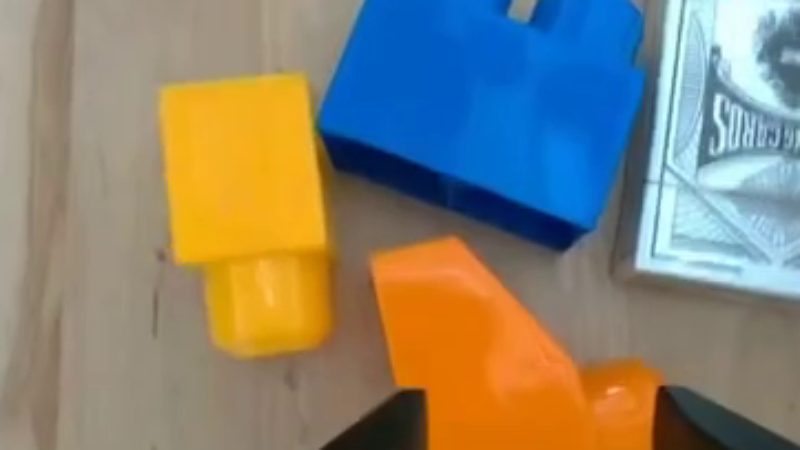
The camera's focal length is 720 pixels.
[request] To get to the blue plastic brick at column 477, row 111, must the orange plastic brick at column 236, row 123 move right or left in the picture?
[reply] Right
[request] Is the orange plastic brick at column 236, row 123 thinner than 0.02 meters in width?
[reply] No
